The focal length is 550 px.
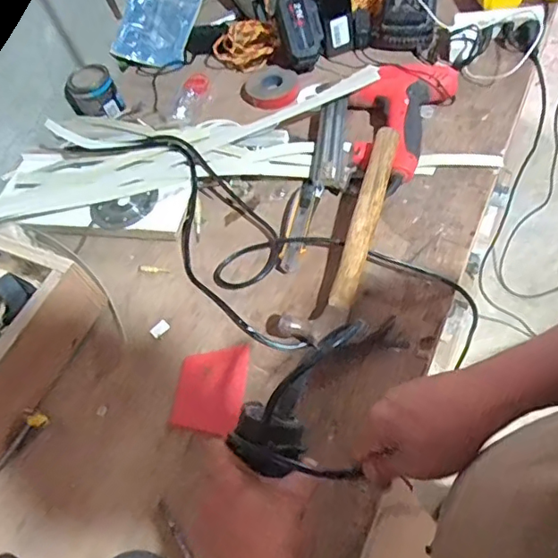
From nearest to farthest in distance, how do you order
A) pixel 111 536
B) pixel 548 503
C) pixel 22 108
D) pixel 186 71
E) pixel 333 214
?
pixel 548 503 → pixel 111 536 → pixel 333 214 → pixel 22 108 → pixel 186 71

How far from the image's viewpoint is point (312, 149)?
2.700 ft

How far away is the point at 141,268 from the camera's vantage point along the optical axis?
769mm

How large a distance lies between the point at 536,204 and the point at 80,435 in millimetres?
1466

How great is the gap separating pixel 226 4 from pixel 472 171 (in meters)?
0.681

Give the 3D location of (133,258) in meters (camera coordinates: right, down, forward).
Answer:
(-0.203, -0.029, 0.782)

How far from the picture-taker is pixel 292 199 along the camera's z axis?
775 mm

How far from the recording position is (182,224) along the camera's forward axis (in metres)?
0.799

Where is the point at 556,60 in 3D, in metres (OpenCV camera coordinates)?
(1.039, -0.818, 1.958)

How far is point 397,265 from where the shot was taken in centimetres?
68.9

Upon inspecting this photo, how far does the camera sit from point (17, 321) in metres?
0.622

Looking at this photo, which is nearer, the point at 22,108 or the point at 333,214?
the point at 333,214

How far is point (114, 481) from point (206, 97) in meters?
0.647

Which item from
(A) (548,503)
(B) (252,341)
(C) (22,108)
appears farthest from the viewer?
(C) (22,108)

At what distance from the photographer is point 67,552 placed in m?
0.592

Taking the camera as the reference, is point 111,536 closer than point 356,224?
Yes

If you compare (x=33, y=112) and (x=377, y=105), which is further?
(x=33, y=112)

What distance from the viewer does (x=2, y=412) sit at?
2.009ft

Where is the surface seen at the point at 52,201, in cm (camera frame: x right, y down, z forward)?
(-33.7, -11.6, 83.6)

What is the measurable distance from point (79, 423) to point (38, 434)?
4.6 centimetres

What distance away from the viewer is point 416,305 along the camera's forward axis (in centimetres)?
66.7

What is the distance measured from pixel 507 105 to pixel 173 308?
582mm

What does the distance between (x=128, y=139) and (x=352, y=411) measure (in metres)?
0.567
